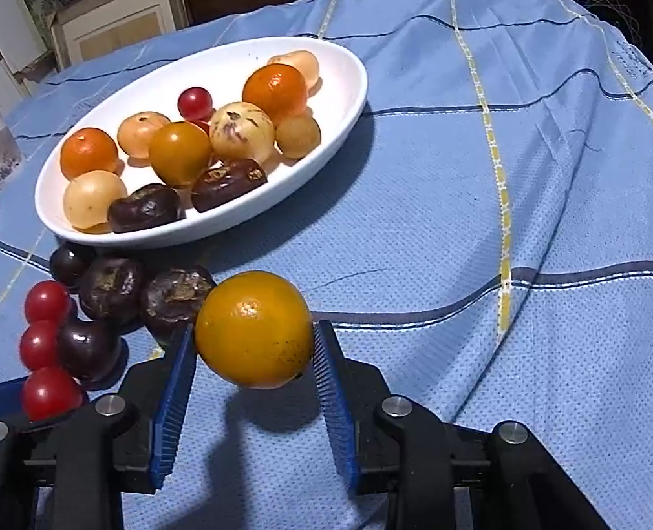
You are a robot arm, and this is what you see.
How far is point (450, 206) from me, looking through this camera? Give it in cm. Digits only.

20.2

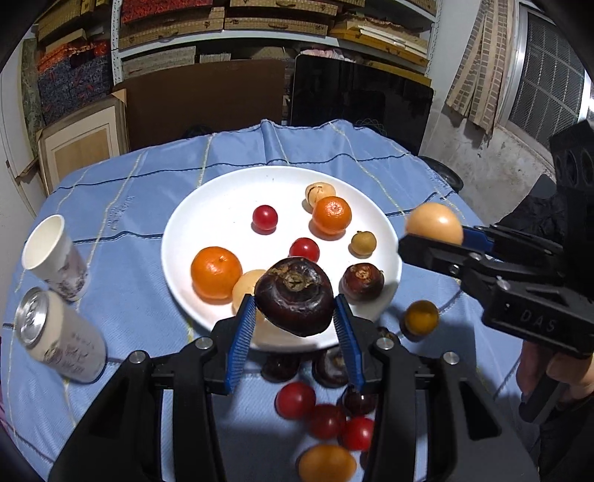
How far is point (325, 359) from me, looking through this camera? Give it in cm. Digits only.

16.2

